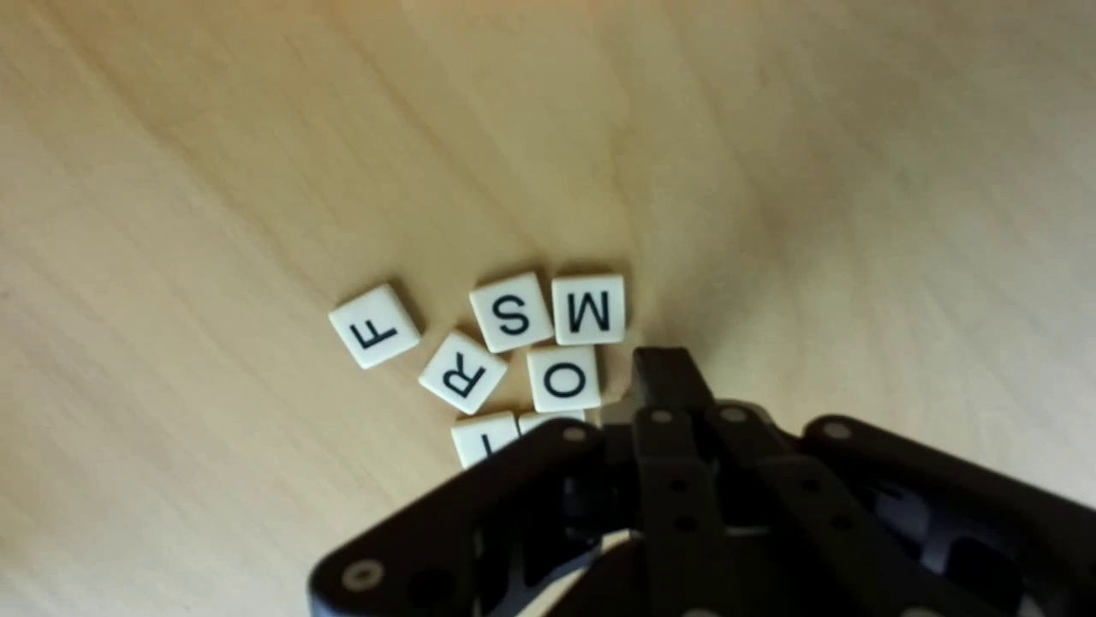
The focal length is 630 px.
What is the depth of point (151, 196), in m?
0.163
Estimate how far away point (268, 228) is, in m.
0.165
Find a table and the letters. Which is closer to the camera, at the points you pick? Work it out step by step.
Table: pixel (171, 479), depth: about 19.2 cm
Letters: pixel (464, 372), depth: about 17.1 cm
Depths: 17.1 < 19.2
Closer: letters
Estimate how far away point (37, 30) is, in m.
0.151
